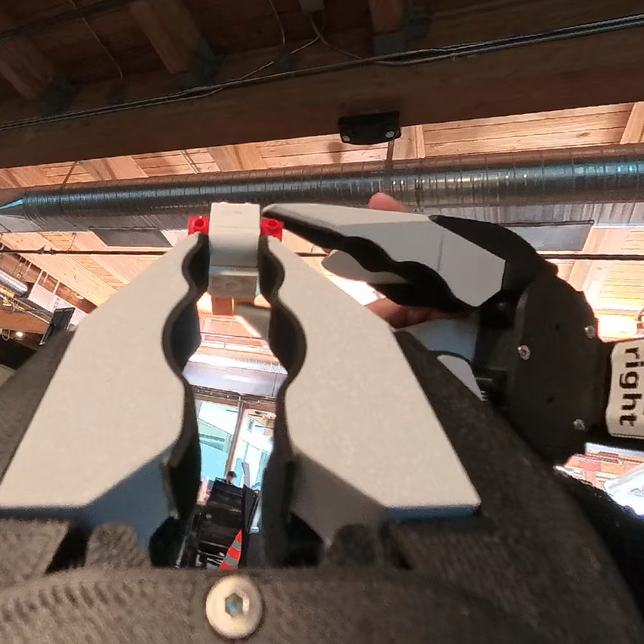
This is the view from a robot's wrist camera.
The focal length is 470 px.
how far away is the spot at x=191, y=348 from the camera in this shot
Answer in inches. 4.2 inches from the camera.
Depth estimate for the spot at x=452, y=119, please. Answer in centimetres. About 242.8 centimetres from the camera.
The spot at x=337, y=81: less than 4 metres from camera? Yep
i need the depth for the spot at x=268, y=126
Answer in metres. Somewhere near 2.636 metres.
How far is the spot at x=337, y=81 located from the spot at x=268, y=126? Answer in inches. Looks like 17.6 inches.
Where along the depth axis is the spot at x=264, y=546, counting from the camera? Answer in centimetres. Approximately 39.1 centimetres.
